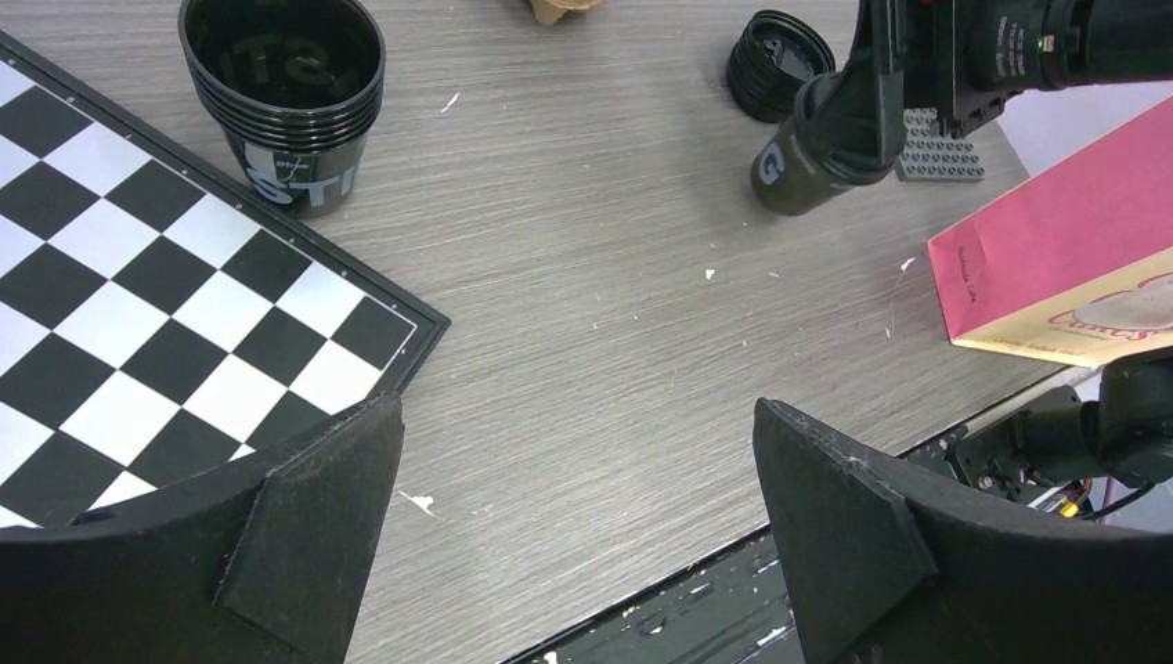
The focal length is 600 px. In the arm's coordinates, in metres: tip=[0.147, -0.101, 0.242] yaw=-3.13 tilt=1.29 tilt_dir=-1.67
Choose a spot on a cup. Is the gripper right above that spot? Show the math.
Cup: at (287, 56)
Going straight down, the gripper lands at: (441, 509)
Gap right in the picture ≈ -0.118 m
Gap up in the picture ≈ 0.232 m
Picture right, in the arm's axes = (cos(yaw), sin(yaw)) = (cos(-3.13), sin(-3.13)) = (-1.000, -0.012)
Picture up, in the arm's axes = (-sin(yaw), cos(yaw)) = (0.012, -1.000)
Move = gap right * picture right + gap up * picture up = -0.118 * (-1.000, -0.012) + 0.232 * (0.012, -1.000) = (0.121, -0.231) m
New position = tip + move = (0.147, -0.101) + (0.121, -0.231) = (0.268, -0.332) m
Distance to move = sqrt(0.121^2 + (-0.231)^2) = 0.261 m
Lined up (within 0.02 m)? 0.261 >= 0.02, so no
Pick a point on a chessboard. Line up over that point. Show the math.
Chessboard: at (201, 331)
Going straight down, the gripper lands at: (441, 509)
Gap right in the picture ≈ -0.139 m
Gap up in the picture ≈ 0.085 m
Picture right, in the arm's axes = (cos(yaw), sin(yaw)) = (cos(-3.13), sin(-3.13)) = (-1.000, -0.012)
Picture up, in the arm's axes = (-sin(yaw), cos(yaw)) = (0.012, -1.000)
Move = gap right * picture right + gap up * picture up = -0.139 * (-1.000, -0.012) + 0.085 * (0.012, -1.000) = (0.140, -0.083) m
New position = tip + move = (0.147, -0.101) + (0.140, -0.083) = (0.287, -0.184) m
Distance to move = sqrt(0.140^2 + (-0.083)^2) = 0.163 m
Lined up before moving (within 0.02 m)? 0.163 >= 0.02, so no
